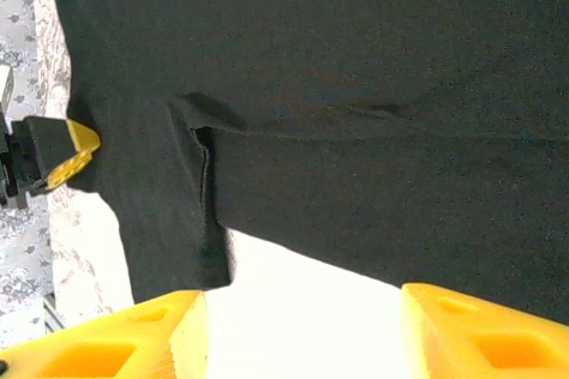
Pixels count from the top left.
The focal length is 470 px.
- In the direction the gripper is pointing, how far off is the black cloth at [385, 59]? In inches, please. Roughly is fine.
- about 6in
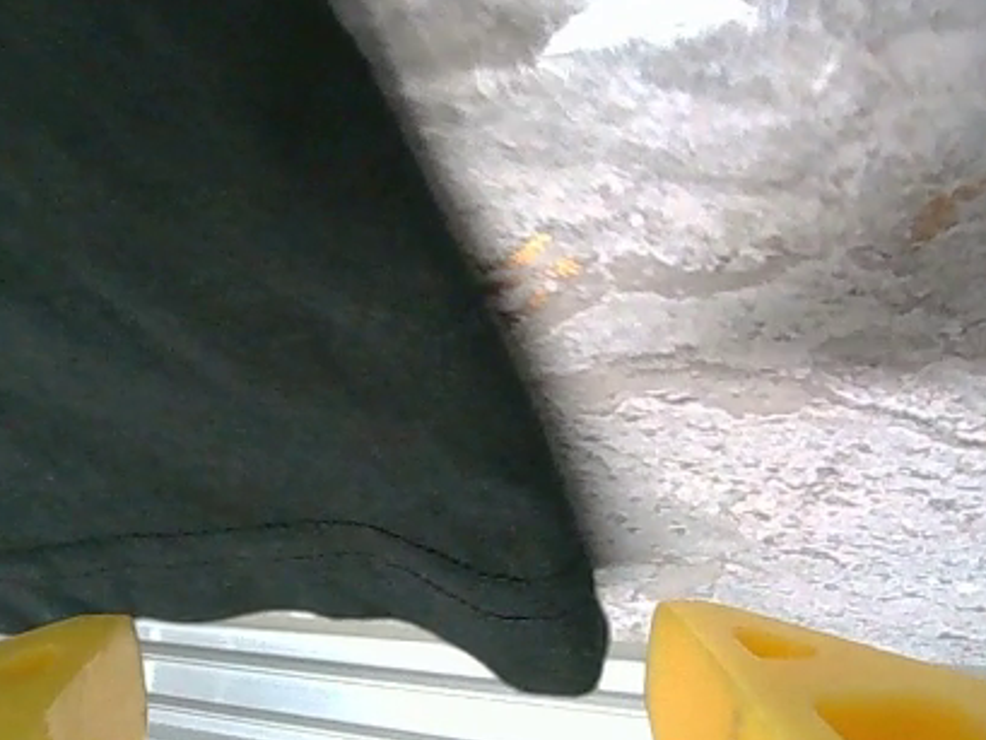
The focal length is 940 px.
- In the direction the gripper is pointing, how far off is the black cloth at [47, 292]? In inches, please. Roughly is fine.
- about 2in
